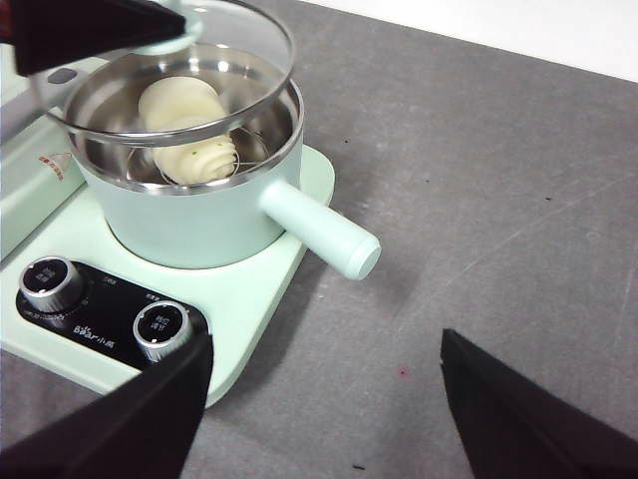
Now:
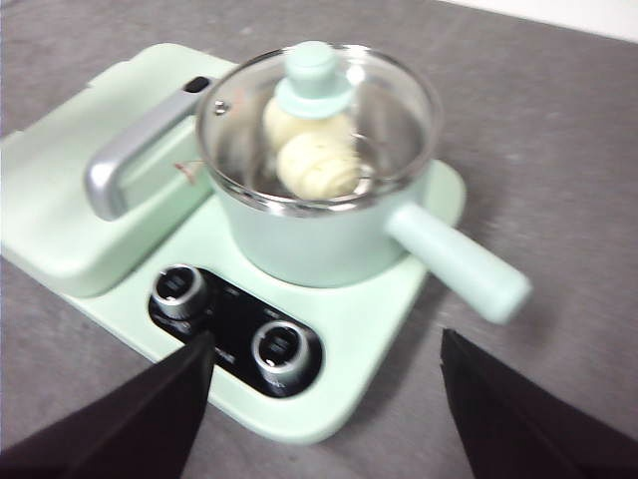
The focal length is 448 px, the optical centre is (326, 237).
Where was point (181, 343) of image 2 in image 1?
[56, 335]
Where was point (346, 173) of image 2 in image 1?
[221, 157]
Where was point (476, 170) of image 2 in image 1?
[348, 157]
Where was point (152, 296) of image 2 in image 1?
[20, 291]
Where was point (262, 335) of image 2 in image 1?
[142, 316]
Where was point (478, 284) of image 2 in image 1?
[337, 247]
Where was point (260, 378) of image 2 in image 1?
[142, 357]
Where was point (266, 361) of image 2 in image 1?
[148, 339]
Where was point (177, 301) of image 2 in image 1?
[49, 292]
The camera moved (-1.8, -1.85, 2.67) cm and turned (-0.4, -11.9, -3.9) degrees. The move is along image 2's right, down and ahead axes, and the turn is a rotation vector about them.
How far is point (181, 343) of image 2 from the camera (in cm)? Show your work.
Match in image 1: (56, 335)
Lens distortion: small
With the camera's turn undone = (56, 335) rotated by (0.4, 11.9, 3.9) degrees = (165, 309)
Shift in y = 309 - 343 = -34 px
Pixels from centre = 309 - 237 = 72 px
Depth = (focal length * move down - pixels from centre * move ahead) / shift = (448 * (-1.85) - 72 * 2.67) / (-34) = (-828.8 - 192.24) / (-34) = -1021.04 / (-34) = 30.0 cm
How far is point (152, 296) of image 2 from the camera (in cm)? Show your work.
Match in image 1: (20, 291)
Lens distortion: small
With the camera's turn undone = (20, 291) rotated by (0.4, 11.9, 3.9) degrees = (139, 266)
Shift in y = 266 - 296 = -30 px
Pixels from centre = 266 - 237 = 29 px
Depth = (focal length * move down - pixels from centre * move ahead) / shift = (448 * (-1.85) - 29 * 2.67) / (-30) = (-828.8 - 77.43) / (-30) = -906.23 / (-30) = 30.2 cm
